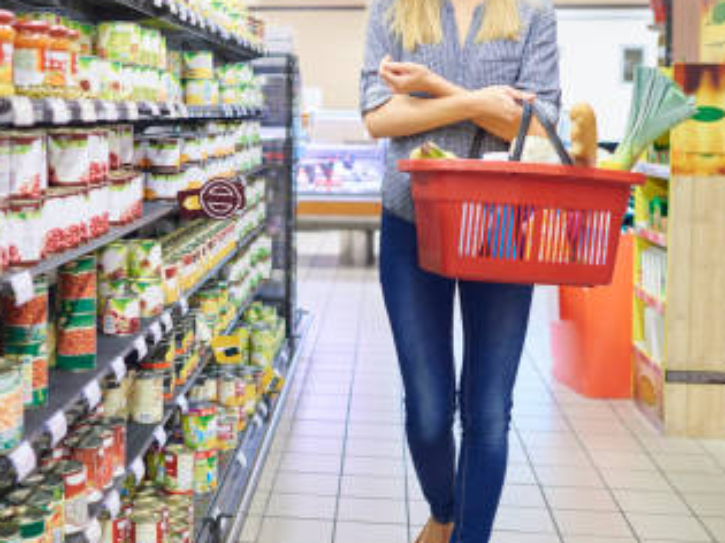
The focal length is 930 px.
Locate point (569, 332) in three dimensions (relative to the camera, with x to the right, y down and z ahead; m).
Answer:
(1.18, 0.34, 5.46)

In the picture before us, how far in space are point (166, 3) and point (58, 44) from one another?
0.94 metres

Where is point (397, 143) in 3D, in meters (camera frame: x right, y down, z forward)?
(0.10, -0.36, 2.63)

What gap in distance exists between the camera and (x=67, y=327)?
234 cm

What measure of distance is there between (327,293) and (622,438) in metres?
3.76

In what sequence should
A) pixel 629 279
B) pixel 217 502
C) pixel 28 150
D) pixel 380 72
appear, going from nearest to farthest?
pixel 28 150 → pixel 380 72 → pixel 217 502 → pixel 629 279

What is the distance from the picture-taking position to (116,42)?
108 inches

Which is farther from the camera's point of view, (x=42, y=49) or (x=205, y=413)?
(x=205, y=413)

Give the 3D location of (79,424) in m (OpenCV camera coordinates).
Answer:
(-0.77, 0.41, 2.52)

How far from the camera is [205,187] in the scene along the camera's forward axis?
3502 mm

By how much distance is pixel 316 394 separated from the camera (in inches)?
205

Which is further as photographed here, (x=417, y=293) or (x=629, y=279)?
(x=629, y=279)

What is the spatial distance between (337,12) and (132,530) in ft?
36.5

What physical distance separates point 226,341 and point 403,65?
2017 mm

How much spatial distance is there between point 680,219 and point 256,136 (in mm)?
2186

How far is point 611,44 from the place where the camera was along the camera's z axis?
13268mm

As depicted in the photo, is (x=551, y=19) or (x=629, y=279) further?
(x=629, y=279)

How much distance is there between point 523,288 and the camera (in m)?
2.49

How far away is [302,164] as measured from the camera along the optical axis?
905cm

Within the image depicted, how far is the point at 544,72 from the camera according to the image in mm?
2517

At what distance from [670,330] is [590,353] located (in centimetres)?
78

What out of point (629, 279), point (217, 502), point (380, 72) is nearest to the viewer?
point (380, 72)

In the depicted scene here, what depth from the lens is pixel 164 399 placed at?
3.09m
